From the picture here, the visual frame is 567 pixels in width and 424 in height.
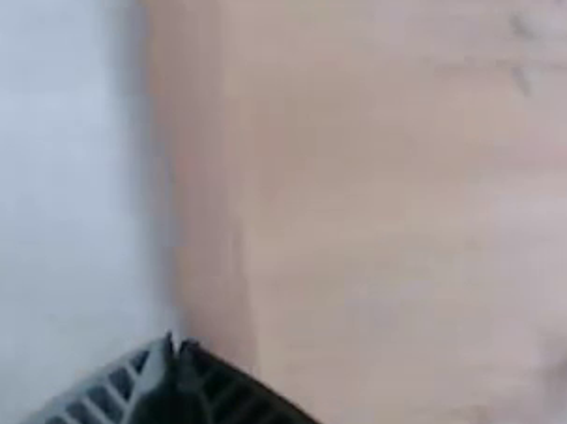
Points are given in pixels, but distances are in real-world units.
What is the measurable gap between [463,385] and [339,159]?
0.131 feet

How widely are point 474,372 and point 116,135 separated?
0.063 meters

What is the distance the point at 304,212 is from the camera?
119 millimetres

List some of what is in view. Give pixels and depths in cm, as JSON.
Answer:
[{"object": "tray", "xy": [171, 51], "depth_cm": 11.3}]

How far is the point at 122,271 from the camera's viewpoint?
12.4cm

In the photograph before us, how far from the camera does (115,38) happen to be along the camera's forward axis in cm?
11.3

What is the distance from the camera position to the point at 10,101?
0.381ft

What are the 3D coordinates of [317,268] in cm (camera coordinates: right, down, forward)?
(0.5, 0.8, 12.2)

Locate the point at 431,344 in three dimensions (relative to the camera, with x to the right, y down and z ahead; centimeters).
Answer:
(2.1, 1.9, 12.7)

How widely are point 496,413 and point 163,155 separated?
2.48 inches

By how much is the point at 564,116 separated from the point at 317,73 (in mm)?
33

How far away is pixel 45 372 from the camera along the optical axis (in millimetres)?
130

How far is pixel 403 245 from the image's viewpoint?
122 mm

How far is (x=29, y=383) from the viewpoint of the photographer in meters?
0.130

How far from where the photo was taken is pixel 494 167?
0.119m
